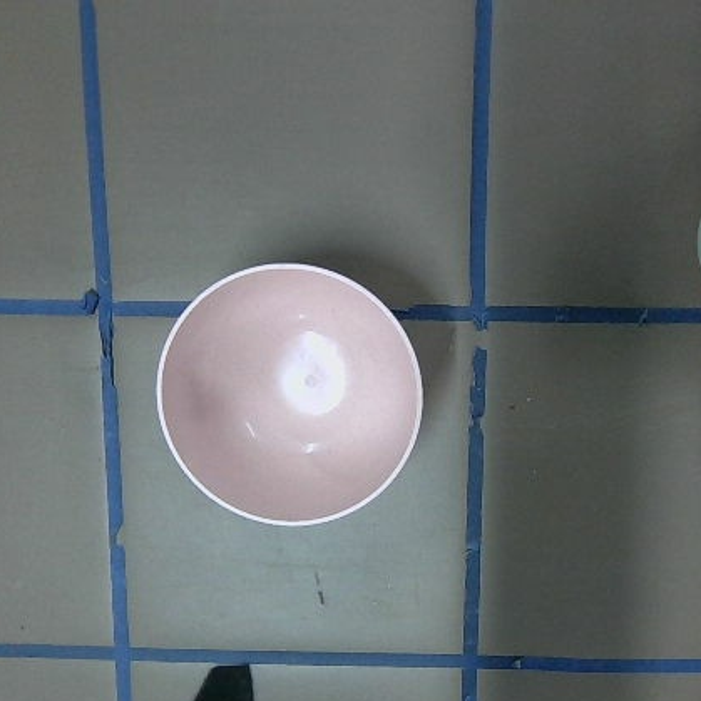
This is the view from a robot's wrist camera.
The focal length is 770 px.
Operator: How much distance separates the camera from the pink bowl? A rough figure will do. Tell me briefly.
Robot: Around 49 centimetres.
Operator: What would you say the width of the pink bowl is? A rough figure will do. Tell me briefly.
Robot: 15 centimetres, roughly.
